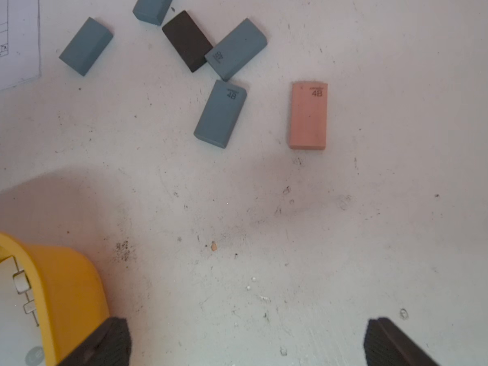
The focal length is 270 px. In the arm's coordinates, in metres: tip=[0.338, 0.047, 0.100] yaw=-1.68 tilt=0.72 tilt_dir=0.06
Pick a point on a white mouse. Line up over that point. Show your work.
White mouse: at (3, 315)
Spot straight below the gripper: (276, 295)
Error right in the picture ≈ -0.158 m
Error up in the picture ≈ -0.009 m
Picture right, in the arm's axes = (cos(yaw), sin(yaw)) = (cos(-1.68), sin(-1.68)) = (-0.109, -0.994)
Picture up, in the arm's axes = (-sin(yaw), cos(yaw)) = (0.994, -0.109)
Move = error right × picture right + error up × picture up = -0.158 × (-0.109, -0.994) + (-0.009) × (0.994, -0.109) = (0.008, 0.158) m
Target = tip + move = (0.338, 0.047) + (0.008, 0.158) = (0.346, 0.205) m
Length of the move = √(0.008² + 0.158²) = 0.158 m
Lined up already (within 0.02 m)? 0.158 ≥ 0.02, so no
